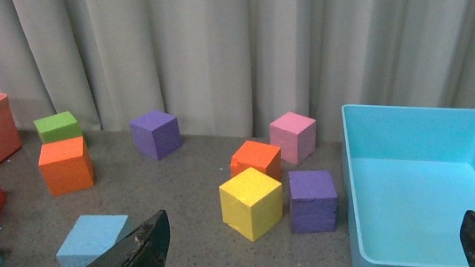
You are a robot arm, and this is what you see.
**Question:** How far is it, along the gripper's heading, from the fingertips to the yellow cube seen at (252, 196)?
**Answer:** 0.275 m

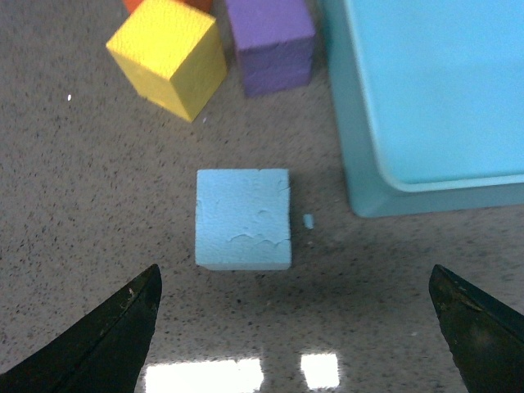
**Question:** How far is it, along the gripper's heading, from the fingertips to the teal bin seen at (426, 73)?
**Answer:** 0.233 m

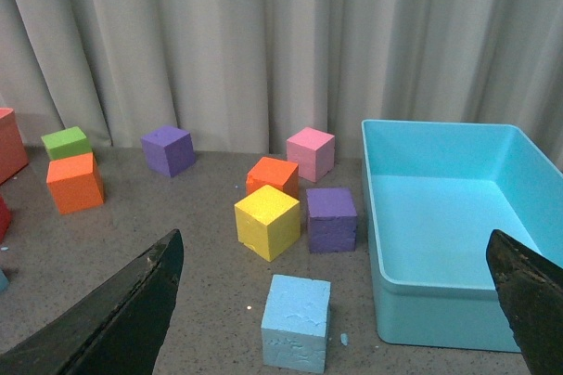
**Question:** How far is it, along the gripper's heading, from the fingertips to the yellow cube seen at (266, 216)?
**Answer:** 0.275 m

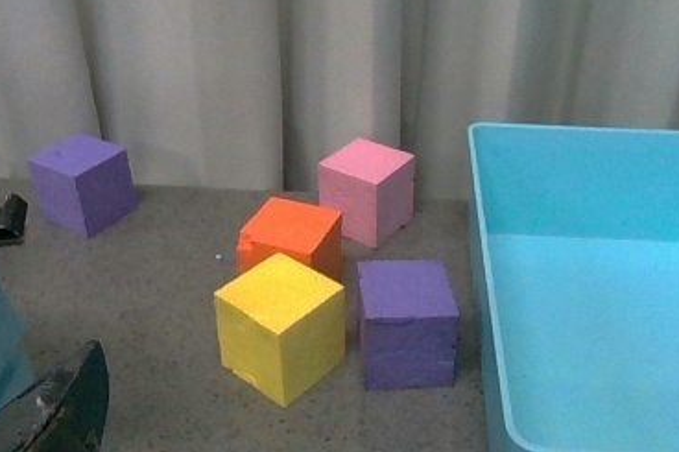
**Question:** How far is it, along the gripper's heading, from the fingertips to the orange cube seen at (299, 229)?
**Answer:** 0.365 m

